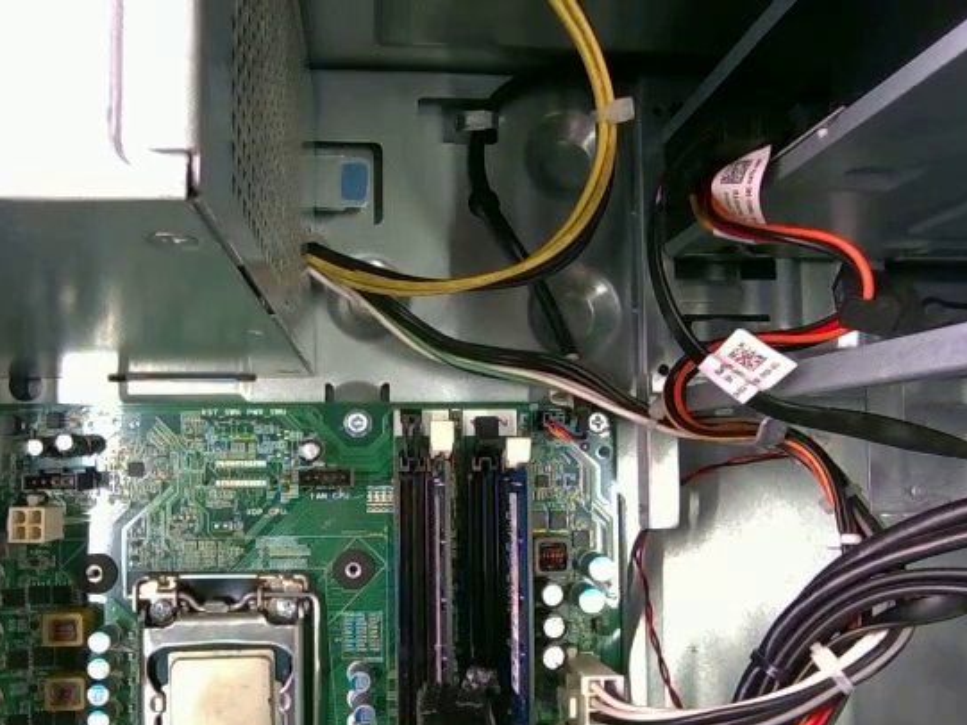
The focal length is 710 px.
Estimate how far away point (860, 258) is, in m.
0.143
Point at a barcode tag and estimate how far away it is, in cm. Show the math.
Position in the image: (744, 366)
Opposite edges: (720, 346), (772, 385)
Size in pixels = sqrt((772 - 720)^2 + (385 - 346)^2) = 65 px
Real size: about 1.3 cm
Distance = focal length * real size / size in pixels = 710 * 1.3 / 65 = 14.2 cm
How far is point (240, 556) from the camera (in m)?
0.208
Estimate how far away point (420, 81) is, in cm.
22.7
